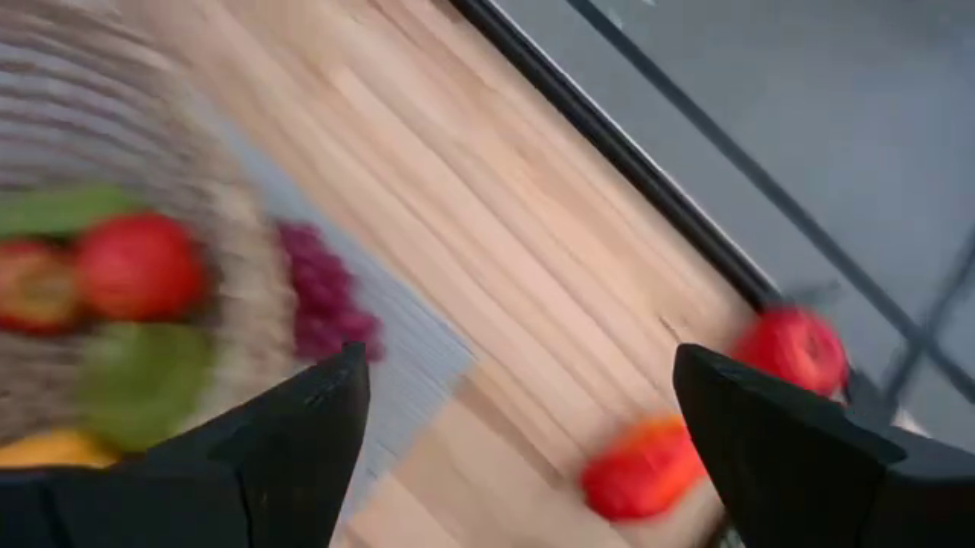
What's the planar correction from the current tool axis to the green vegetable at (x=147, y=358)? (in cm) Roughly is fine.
23 centimetres to the left; 10 centimetres down

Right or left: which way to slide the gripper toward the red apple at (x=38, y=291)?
left

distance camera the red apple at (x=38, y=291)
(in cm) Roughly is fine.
32 centimetres

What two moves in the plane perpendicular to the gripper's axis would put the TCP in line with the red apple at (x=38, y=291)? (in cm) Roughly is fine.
30 centimetres to the left; 7 centimetres down

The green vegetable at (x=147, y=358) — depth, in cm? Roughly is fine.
31 centimetres

